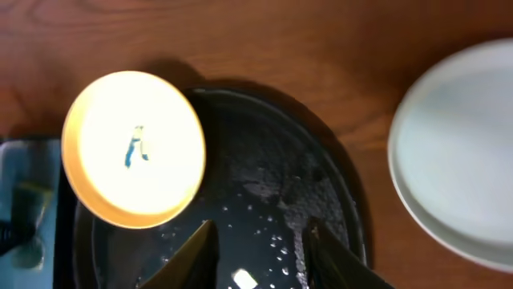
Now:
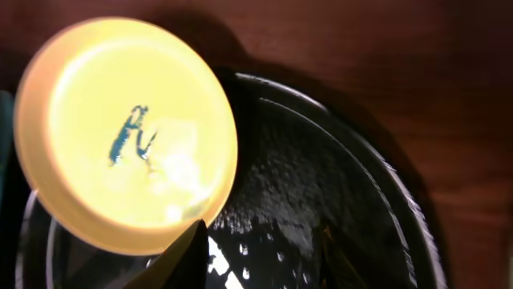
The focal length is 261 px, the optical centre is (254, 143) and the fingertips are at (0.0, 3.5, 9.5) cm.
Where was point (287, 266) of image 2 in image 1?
[255, 212]
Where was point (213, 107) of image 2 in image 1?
[183, 115]
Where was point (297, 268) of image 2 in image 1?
[263, 213]
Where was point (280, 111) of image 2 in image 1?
[230, 109]
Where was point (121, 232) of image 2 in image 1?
[141, 218]
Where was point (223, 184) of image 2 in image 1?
[200, 168]
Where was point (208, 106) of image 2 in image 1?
[180, 114]
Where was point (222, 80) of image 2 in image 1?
[189, 97]
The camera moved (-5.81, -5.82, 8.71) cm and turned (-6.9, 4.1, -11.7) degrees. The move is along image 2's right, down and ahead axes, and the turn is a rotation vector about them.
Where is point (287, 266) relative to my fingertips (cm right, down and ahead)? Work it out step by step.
In image 1: (255, 212)
Lens distortion: small
Without the rotation = (255, 212) rotated by (6.9, -4.1, 11.7) degrees = (226, 177)
Parallax in y = 177 - 266 = -89 px
Pixels from centre = 177 - 143 = 34 px
Depth = (focal length * move down - pixels from centre * move ahead) / parallax = (261 * (-5.82) - 34 * 8.71) / (-89) = (-1519.02 - 296.14) / (-89) = -1815.16 / (-89) = 20.4 cm
Right of the camera = (x - centre x) * depth / focal length = (287 - 254) * 20.4 / 261 = 2.6 cm
Down from the camera = (y - centre y) * depth / focal length = (266 - 143) * 20.4 / 261 = 9.6 cm
Offset = (right, down, depth) - fingertips = (2.6, 9.6, 20.4) - (0.0, 3.5, 9.5) = (2.6, 6.1, 10.9) cm
Between the fingers? no
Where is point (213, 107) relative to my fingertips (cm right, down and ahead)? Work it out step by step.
In image 1: (183, 115)
Lens distortion: small
Without the rotation = (183, 115) rotated by (6.9, -4.1, 11.7) degrees = (171, 65)
Parallax in x = 171 - 213 = -42 px
Pixels from centre = 171 - 254 = -83 px
Depth = (focal length * move right - pixels from centre * move ahead) / parallax = (261 * (-5.81) - (-83) * 8.71) / (-42) = (-1516.41 - (-722.93)) / (-42) = -793.48 / (-42) = 18.9 cm
Right of the camera = (x - centre x) * depth / focal length = (213 - 254) * 18.9 / 261 = -3.0 cm
Down from the camera = (y - centre y) * depth / focal length = (107 - 143) * 18.9 / 261 = -2.6 cm
Offset = (right, down, depth) - fingertips = (-3.0, -2.6, 18.9) - (0.0, 3.5, 9.5) = (-3.0, -6.1, 9.4) cm
Between the fingers? no
